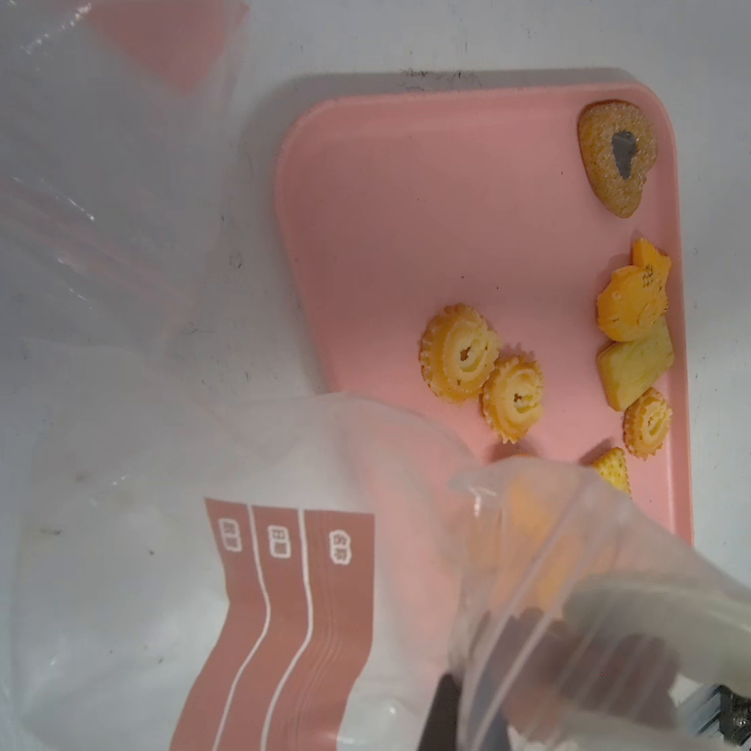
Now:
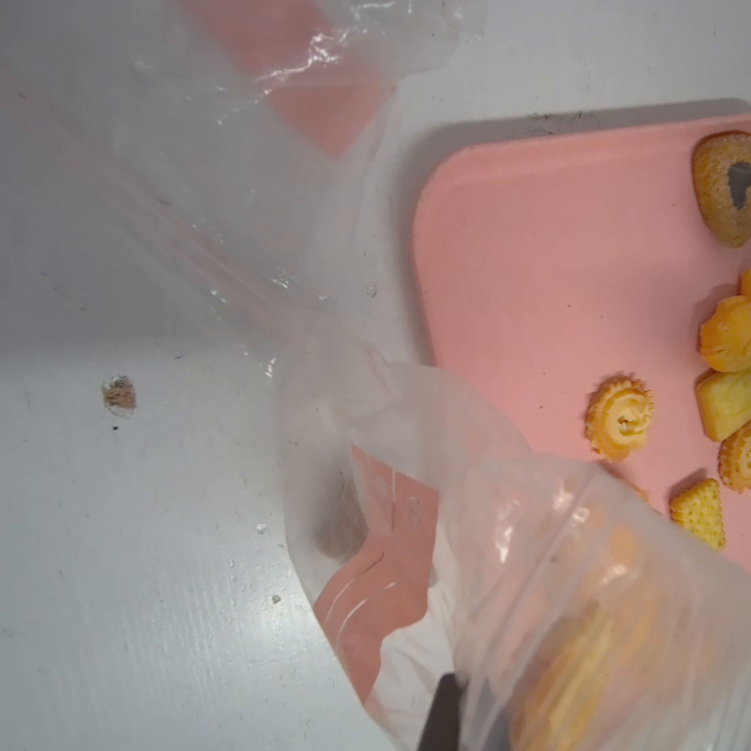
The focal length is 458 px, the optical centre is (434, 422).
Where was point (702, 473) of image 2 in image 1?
[608, 443]
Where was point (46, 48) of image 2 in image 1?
out of view
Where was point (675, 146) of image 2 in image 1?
[559, 112]
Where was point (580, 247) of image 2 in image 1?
[469, 215]
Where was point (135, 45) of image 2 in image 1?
out of view
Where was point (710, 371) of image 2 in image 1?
[608, 341]
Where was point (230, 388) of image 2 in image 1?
[63, 377]
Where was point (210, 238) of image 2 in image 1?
[18, 196]
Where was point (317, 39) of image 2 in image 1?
out of view
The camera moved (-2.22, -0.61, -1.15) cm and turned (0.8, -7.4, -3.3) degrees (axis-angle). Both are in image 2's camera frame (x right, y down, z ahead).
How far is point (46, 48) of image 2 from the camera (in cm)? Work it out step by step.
In image 1: out of view, so can't triangulate
Estimated depth: about 14.1 cm
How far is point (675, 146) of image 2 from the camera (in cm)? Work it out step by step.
In image 1: (559, 112)
Lens distortion: small, but non-square pixels can throw off triangulation
Estimated depth: about 23.6 cm
